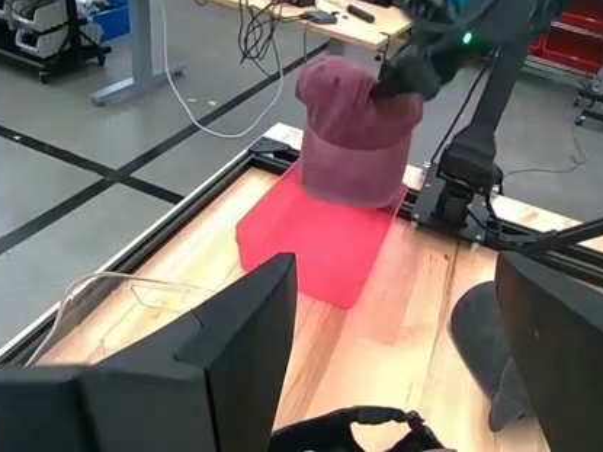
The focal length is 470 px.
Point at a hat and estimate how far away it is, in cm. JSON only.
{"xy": [358, 127], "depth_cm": 58.9}
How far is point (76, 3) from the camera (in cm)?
281.1
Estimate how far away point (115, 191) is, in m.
2.083
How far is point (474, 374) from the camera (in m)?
0.573
